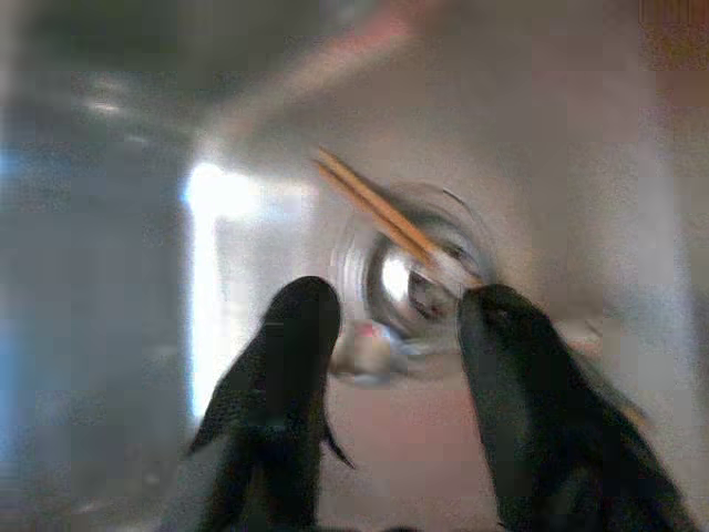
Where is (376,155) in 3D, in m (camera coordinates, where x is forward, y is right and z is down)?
(0.277, 0.011, -0.069)

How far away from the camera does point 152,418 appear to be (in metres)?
0.307

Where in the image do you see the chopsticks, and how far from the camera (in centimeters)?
[376,211], 27.2 centimeters

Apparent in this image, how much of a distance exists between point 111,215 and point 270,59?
0.150m

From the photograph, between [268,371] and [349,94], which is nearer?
[268,371]

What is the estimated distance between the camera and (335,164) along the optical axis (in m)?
0.296

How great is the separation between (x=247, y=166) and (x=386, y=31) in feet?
0.467

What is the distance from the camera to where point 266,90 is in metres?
0.314

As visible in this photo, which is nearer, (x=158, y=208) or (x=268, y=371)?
(x=268, y=371)

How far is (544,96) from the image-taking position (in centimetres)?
21.2

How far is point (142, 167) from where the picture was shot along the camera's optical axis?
31.6 cm

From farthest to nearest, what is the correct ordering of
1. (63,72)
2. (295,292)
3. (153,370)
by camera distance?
1. (153,370)
2. (63,72)
3. (295,292)

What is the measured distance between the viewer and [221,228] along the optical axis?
34.6 centimetres

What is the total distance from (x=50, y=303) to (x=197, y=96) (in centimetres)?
16.6

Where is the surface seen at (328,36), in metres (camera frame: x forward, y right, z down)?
(0.269, -0.018, -0.139)

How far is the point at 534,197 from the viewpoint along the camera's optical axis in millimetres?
217

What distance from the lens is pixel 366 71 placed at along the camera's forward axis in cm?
27.7

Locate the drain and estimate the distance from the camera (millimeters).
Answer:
(415,273), 256 millimeters

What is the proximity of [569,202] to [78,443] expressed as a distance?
313mm
